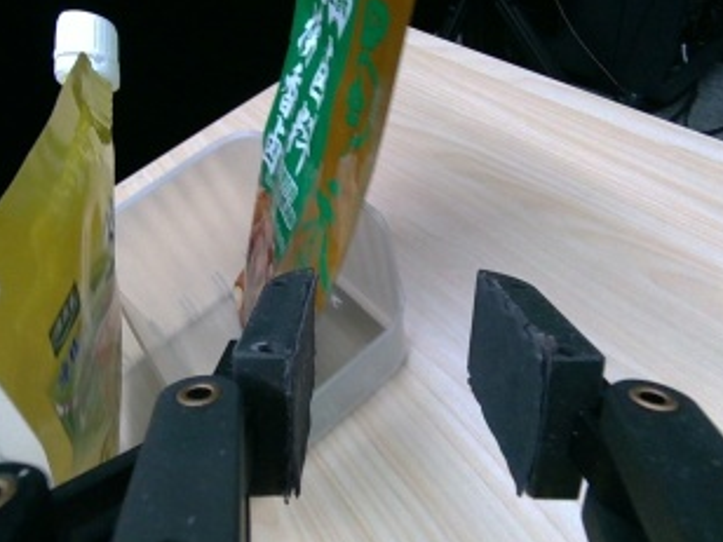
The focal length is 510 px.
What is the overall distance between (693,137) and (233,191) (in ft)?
0.95

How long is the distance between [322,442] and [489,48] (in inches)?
53.18

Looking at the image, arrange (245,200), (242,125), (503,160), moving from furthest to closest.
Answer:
(242,125) > (503,160) > (245,200)

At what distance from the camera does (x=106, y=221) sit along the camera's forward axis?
16.6 centimetres

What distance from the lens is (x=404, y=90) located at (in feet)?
1.44

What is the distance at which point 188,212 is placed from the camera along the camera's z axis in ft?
0.95

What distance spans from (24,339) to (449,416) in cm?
19.5

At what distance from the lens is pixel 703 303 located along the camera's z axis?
261mm

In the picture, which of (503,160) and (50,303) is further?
(503,160)

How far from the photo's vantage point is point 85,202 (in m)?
0.14

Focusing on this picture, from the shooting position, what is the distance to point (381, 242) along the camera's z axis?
23.0 cm

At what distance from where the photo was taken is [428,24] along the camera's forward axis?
4.332 feet

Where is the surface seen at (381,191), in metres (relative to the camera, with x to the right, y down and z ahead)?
(0.014, -0.057, 0.367)

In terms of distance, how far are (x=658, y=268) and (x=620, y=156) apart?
92mm

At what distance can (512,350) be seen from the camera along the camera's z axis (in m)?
0.08

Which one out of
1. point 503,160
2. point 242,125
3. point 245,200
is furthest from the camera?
point 242,125

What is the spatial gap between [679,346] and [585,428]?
0.718 ft

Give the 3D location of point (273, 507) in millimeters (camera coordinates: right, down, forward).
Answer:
(-43, 115, 246)

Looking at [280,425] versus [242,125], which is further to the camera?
[242,125]

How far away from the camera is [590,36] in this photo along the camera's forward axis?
1243 mm

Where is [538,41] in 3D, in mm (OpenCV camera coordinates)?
(454, -591, 1321)

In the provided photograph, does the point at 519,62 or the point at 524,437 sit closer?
the point at 524,437

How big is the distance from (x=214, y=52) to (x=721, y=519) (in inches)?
36.23
